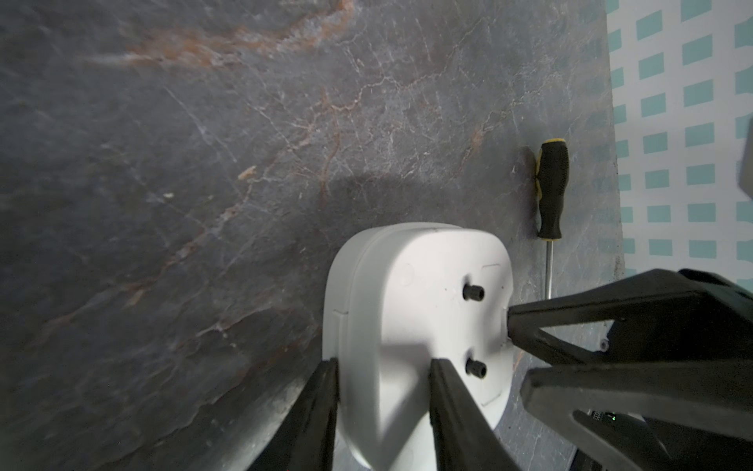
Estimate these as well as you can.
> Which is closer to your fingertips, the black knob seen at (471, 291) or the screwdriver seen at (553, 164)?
black knob
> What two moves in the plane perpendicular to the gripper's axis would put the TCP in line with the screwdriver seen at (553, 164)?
right: 5.7 inches; up: 1.3 inches
